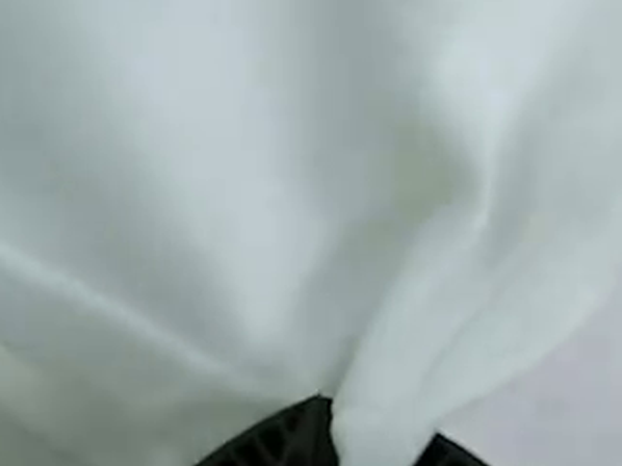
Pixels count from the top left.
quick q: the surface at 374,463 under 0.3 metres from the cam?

yes

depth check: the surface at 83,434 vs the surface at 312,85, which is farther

the surface at 83,434

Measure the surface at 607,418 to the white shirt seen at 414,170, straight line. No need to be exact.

0.06 metres

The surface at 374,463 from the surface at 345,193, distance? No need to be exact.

0.04 metres

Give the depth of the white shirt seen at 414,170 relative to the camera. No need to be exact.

0.13 metres

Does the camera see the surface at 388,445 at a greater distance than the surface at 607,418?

no

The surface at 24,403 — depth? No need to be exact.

0.14 metres

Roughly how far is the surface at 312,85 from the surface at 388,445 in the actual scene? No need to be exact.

0.05 metres

